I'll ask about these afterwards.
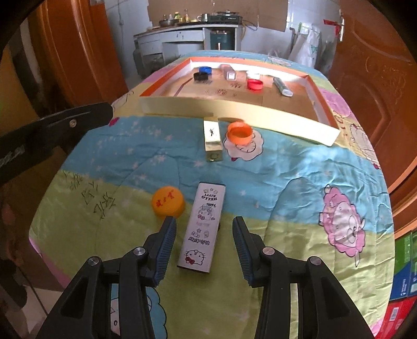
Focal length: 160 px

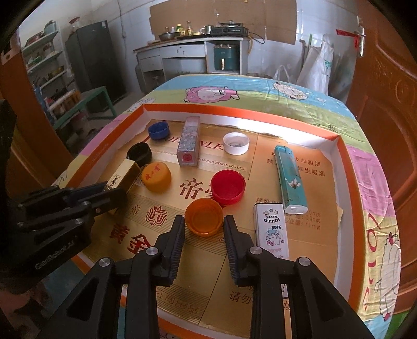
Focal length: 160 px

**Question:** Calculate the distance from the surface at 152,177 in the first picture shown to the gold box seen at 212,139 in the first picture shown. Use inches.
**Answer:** 3.0 in

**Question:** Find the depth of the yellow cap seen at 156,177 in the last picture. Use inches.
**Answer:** 5.9 in

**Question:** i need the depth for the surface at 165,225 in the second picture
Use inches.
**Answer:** 5.2 in

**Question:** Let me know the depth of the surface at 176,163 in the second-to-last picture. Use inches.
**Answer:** 6.9 in

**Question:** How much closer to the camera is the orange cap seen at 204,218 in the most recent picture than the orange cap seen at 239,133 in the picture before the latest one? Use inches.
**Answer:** 2.3 in

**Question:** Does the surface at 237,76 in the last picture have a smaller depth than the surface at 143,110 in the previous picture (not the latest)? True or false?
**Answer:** False

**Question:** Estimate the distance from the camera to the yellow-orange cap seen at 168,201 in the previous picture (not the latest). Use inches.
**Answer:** 5.4 in

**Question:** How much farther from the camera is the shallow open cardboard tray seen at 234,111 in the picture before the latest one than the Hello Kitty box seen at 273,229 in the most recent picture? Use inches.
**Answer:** 3.2 in

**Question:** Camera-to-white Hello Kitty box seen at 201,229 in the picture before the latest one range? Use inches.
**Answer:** 4.8 in

